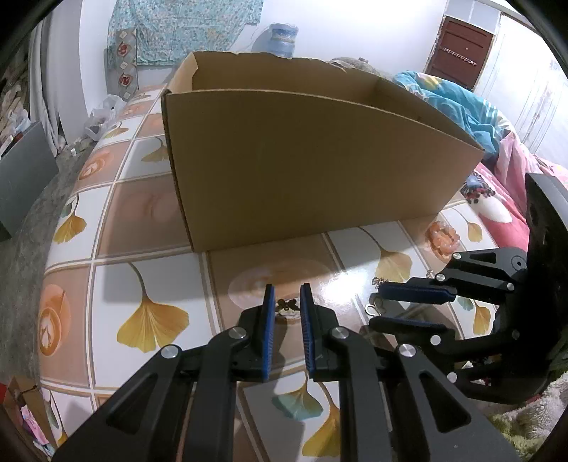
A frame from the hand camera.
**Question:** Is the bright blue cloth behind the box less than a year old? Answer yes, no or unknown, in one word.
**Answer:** Unknown

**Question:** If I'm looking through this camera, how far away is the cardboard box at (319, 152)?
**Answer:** 10.8 centimeters

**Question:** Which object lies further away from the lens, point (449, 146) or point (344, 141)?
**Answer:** point (449, 146)

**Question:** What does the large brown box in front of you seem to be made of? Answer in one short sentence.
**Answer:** It seems to be made of cardboard.

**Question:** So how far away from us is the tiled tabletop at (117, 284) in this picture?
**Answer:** 12.2 centimeters

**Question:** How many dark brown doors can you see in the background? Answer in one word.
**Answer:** One

